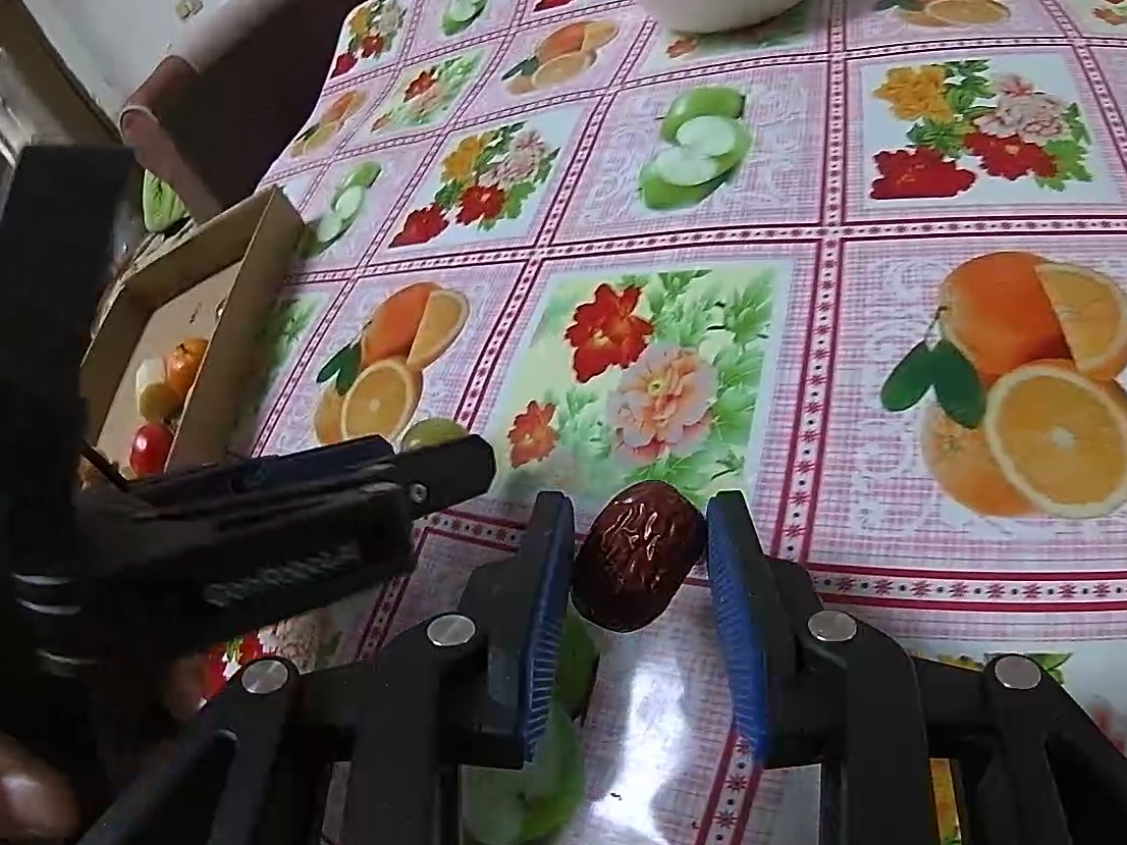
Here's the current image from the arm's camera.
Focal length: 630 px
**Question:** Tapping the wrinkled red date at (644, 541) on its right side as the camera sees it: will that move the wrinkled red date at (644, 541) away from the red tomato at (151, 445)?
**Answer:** no

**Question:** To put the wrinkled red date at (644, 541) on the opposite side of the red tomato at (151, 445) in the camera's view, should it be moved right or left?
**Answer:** left

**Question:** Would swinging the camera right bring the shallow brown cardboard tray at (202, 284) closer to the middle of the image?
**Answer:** no

